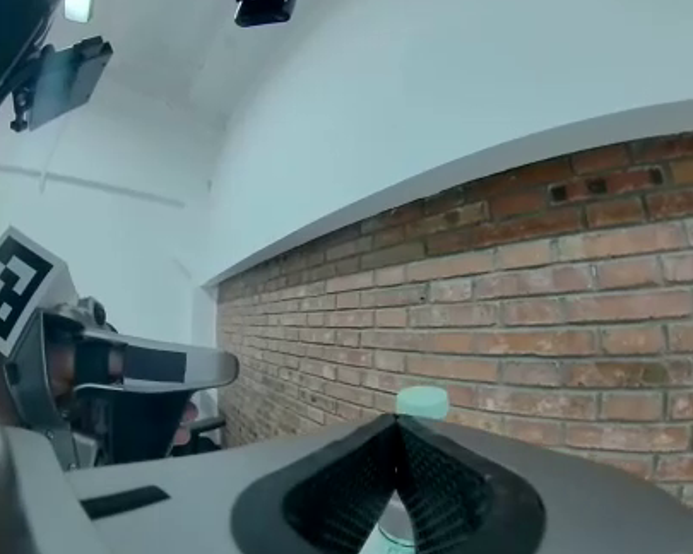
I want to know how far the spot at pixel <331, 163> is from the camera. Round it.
Around 29 in.
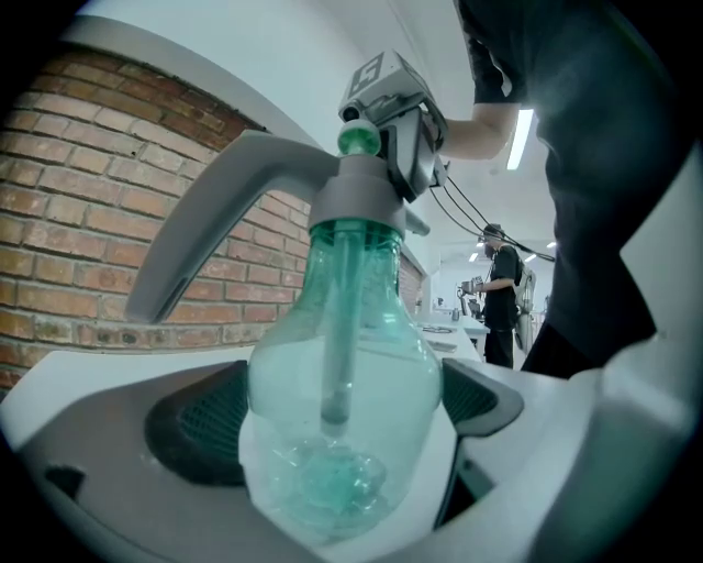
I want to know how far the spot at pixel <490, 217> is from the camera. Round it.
Around 97 in.
